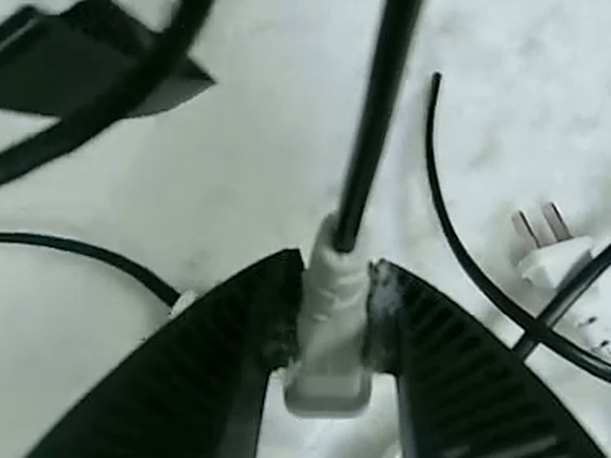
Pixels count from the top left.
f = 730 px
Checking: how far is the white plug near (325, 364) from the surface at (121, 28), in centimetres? 7.5 cm
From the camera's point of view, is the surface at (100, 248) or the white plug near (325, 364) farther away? the surface at (100, 248)
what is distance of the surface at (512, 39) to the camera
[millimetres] 248 mm
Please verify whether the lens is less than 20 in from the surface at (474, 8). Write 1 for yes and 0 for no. 1
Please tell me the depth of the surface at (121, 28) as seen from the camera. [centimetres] 14.5 cm
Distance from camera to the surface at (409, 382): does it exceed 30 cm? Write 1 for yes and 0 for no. 0
